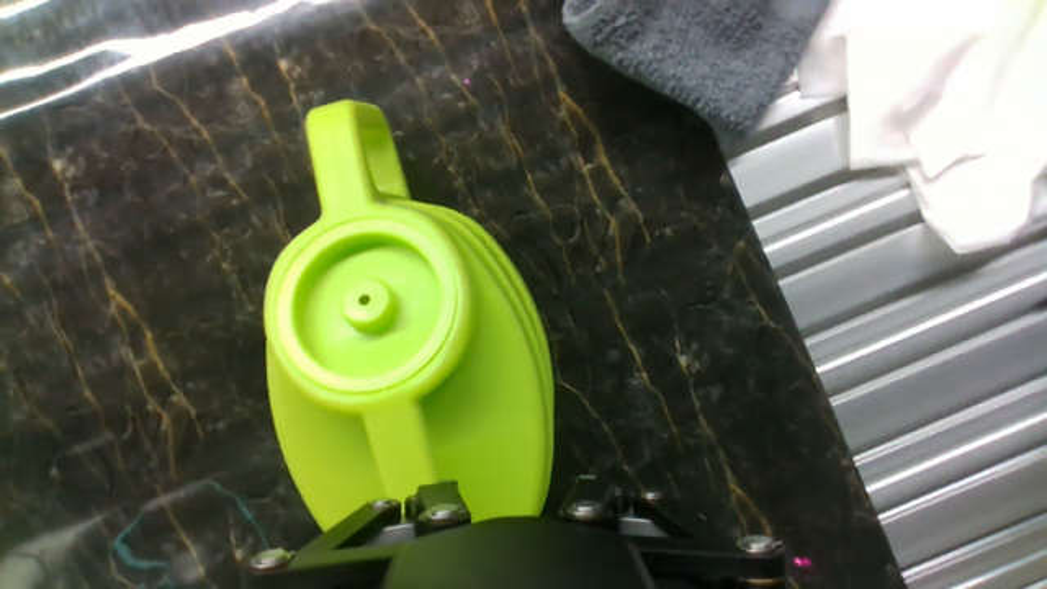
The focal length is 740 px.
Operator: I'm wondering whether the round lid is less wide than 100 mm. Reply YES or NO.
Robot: YES
